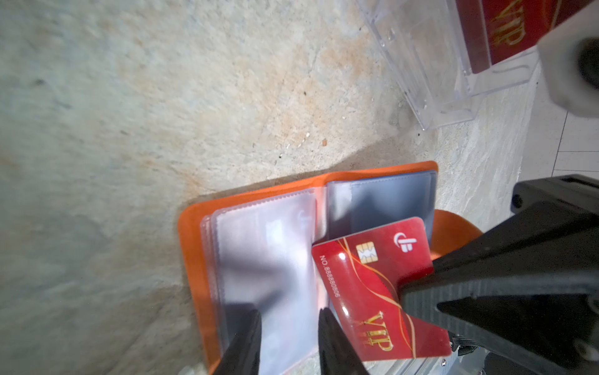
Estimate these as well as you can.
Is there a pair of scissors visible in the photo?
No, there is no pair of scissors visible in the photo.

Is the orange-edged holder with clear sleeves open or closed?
The orange-edged holder is open.

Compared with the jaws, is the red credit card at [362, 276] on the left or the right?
Right

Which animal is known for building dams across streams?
The beaver.

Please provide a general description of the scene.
A dark gripper reaches in from the right towards a red card marked "VIP", which lies over an orange-edged holder with clear sleeves. A clear plastic box and another red card can be seen near the top right. The items rest on a mottled grey and tan surface.

